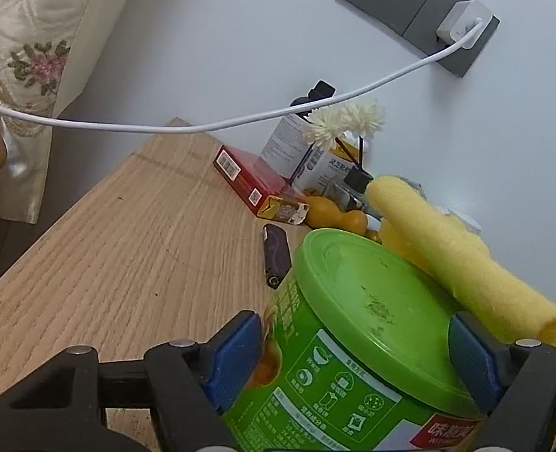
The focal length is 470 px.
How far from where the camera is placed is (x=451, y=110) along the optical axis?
459 millimetres

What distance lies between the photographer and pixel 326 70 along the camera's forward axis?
17.65 inches

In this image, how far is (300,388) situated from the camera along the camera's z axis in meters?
0.131

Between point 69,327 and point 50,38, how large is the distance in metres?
0.271

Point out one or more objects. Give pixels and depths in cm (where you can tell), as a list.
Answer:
- wooden table (107, 266): 20.7 cm
- folded yellow cloth (460, 266)
- red box (259, 181): 36.0 cm
- grey socket (416, 5): 41.3 cm
- dark lighter (276, 254): 29.6 cm
- green can (353, 355): 12.2 cm

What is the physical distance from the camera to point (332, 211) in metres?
0.390

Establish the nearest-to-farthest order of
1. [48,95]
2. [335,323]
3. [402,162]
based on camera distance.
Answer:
[335,323] → [48,95] → [402,162]

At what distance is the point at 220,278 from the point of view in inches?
9.95

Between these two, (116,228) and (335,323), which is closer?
(335,323)

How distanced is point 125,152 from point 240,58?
0.508ft

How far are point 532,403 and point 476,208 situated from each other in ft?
1.546

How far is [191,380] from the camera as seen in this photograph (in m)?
0.089

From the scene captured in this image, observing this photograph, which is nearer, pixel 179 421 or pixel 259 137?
pixel 179 421

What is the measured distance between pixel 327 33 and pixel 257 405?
1.264ft

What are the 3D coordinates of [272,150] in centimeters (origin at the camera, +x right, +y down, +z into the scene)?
(-0.5, -7.1, 44.4)

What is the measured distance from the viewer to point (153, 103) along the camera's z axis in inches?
18.15

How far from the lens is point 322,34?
434 millimetres

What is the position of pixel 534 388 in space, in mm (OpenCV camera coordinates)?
(47, 31, 75)
